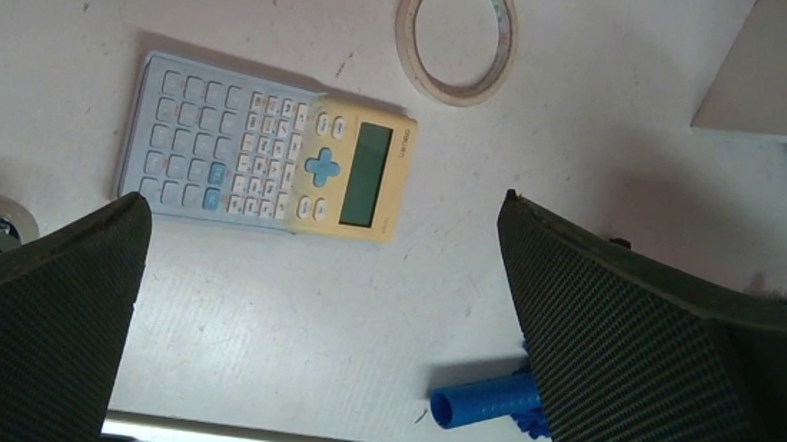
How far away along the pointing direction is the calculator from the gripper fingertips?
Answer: about 9.6cm
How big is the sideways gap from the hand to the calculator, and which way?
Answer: left 4.8cm
